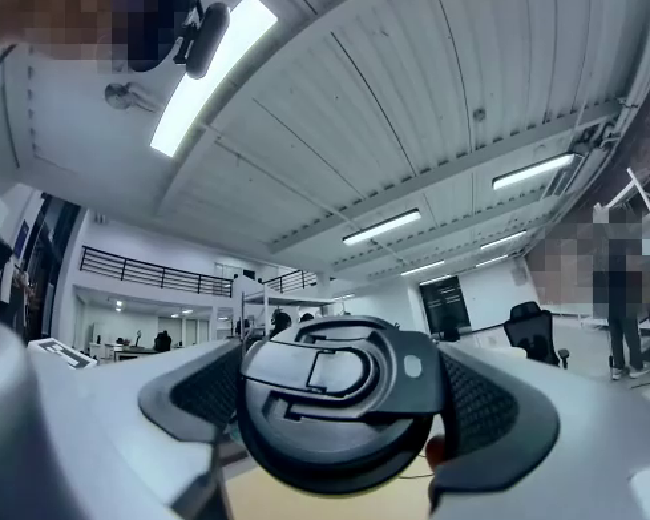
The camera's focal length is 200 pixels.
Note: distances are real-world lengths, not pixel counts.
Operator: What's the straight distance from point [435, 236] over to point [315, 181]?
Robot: around 2.70 meters
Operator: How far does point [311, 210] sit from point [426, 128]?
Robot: around 1.69 meters
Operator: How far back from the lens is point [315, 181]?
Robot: around 2.13 meters
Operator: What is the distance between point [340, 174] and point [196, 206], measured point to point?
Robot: around 1.84 meters
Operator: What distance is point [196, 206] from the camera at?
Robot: around 2.27 meters
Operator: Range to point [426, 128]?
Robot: around 1.50 meters
